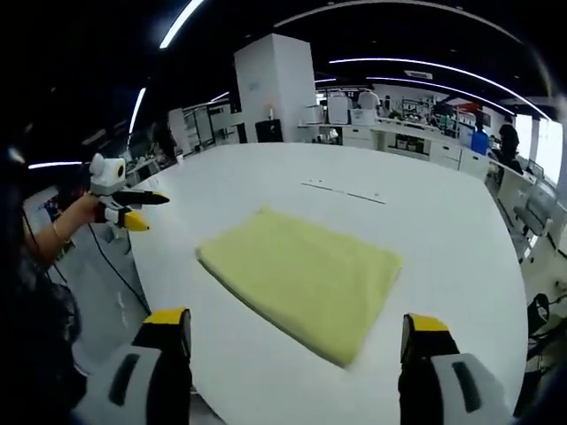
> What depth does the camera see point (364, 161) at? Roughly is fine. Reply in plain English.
In this image, the depth of point (364, 161) is roughly 80 cm.
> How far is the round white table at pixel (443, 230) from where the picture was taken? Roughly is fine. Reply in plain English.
In this image, the depth of the round white table at pixel (443, 230) is roughly 35 cm.
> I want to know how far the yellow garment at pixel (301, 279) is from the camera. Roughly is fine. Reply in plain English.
The camera is separated from the yellow garment at pixel (301, 279) by 30 cm.
